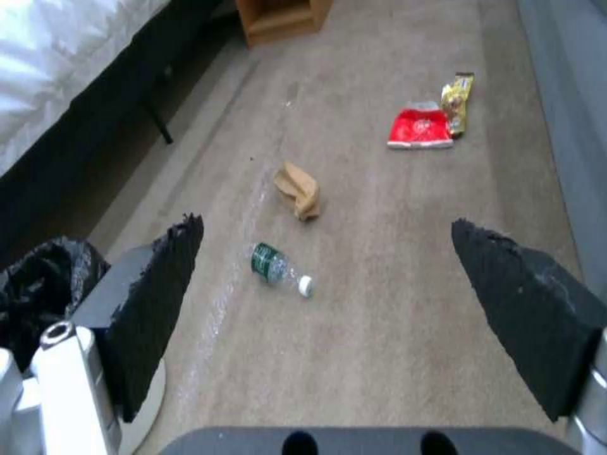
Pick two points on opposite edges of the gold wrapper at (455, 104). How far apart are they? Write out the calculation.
Actual size ~ 7.3 cm
Edge pixels: (440, 101), (466, 106)
Apparent size = sqrt((466 - 440)**2 + (106 - 101)**2) = 26 px
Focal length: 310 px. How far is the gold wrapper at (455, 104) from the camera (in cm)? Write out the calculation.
Distance from the camera = focal length * actual size / apparent size = 310 * 7.3 / 26 = 87.0 cm
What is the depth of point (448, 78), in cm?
98.3
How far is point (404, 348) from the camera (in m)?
0.562
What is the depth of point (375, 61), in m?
1.183
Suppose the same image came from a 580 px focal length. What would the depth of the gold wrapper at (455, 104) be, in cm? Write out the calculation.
Distance from the camera = focal length * actual size / apparent size = 580 * 7.3 / 26 = 162.8 cm
